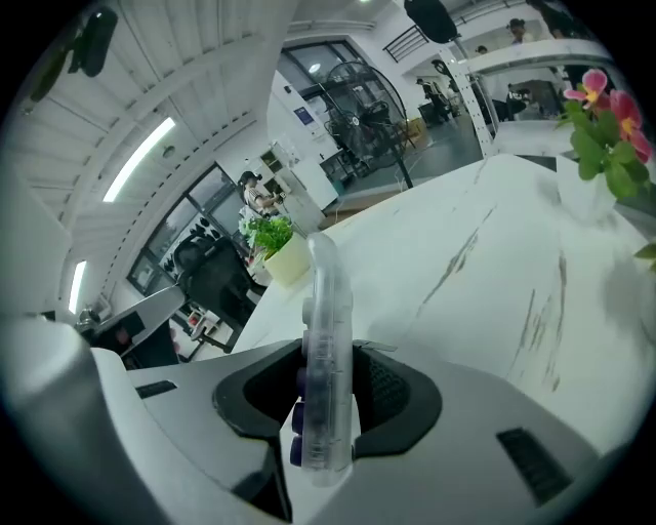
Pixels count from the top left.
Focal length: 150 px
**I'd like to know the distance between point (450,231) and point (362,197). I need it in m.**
2.43

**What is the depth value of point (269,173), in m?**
2.46

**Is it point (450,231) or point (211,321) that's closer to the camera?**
point (450,231)

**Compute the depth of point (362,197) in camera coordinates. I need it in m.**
2.35

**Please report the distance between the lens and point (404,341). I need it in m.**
0.13

